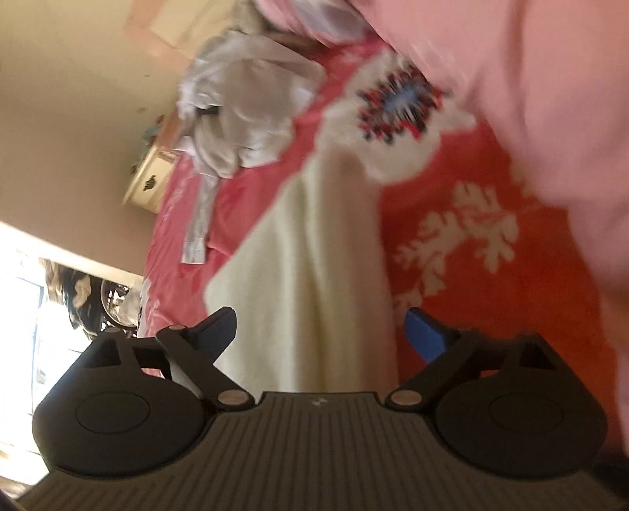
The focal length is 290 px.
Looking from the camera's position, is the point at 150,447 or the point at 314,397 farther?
the point at 314,397

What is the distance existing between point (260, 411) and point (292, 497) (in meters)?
0.022

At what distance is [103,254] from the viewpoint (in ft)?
4.399

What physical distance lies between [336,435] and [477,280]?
16.7 cm

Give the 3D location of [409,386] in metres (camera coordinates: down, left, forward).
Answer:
(0.031, -0.021, 0.064)

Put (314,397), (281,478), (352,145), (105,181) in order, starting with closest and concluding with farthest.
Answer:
1. (281,478)
2. (314,397)
3. (352,145)
4. (105,181)

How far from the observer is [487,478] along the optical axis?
34 mm

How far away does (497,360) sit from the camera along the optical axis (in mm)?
74

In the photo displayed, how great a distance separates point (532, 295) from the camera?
15.0cm

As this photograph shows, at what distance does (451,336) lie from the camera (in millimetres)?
91

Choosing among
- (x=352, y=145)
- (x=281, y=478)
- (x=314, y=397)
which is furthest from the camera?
(x=352, y=145)

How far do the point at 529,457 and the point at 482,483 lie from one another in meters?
0.012

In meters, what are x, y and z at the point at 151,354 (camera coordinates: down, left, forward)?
(0.030, 0.053, 0.077)

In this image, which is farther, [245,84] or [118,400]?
[245,84]

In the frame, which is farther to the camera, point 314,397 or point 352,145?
point 352,145

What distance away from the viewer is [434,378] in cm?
6.6

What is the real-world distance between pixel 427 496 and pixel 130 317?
6.601ft

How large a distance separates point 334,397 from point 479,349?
0.048m

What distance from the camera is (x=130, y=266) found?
1452 mm

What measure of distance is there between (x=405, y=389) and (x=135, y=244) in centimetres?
183.0

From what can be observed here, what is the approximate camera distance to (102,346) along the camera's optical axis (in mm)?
70

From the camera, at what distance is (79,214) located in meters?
1.257

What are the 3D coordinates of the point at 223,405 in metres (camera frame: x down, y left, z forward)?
(0.032, 0.021, 0.056)
